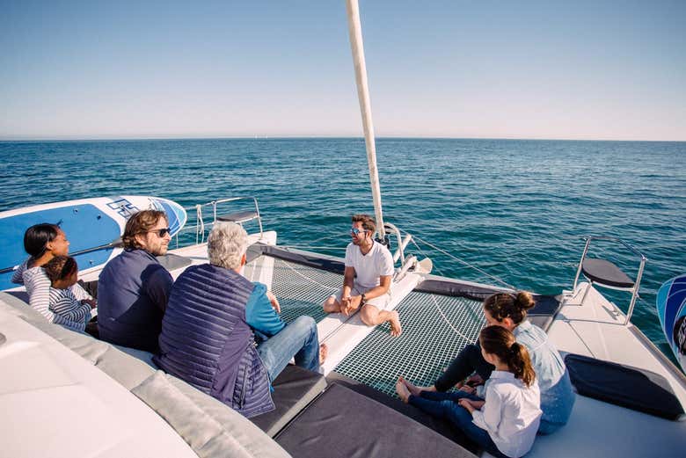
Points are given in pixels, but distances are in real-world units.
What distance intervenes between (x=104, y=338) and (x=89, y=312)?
4.41ft

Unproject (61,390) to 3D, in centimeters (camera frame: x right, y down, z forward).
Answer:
(-91, 52, 94)

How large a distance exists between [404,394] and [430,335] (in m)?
1.32

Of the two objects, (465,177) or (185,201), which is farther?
(465,177)

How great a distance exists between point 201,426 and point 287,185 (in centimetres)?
2287

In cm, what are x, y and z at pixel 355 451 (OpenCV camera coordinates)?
(8, 132, 172)

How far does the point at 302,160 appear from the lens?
1795 inches

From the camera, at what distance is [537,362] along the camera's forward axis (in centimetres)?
204

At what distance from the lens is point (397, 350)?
3443mm

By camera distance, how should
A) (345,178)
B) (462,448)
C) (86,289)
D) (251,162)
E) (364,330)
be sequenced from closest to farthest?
(462,448)
(364,330)
(86,289)
(345,178)
(251,162)

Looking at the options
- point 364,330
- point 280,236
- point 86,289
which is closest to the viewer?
point 364,330

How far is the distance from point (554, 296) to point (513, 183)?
23608 millimetres

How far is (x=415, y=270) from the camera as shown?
523cm

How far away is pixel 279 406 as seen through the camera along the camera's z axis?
1974 millimetres

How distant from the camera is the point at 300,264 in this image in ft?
19.1

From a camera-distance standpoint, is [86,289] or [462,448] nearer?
[462,448]

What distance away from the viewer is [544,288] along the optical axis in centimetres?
802

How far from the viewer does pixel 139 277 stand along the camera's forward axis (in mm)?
1996

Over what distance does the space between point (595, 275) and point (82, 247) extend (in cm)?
890

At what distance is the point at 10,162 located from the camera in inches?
1650

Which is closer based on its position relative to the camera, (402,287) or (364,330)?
(364,330)

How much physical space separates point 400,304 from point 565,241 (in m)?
10.5

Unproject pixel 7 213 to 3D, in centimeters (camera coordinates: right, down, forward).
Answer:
(-614, -29, 529)
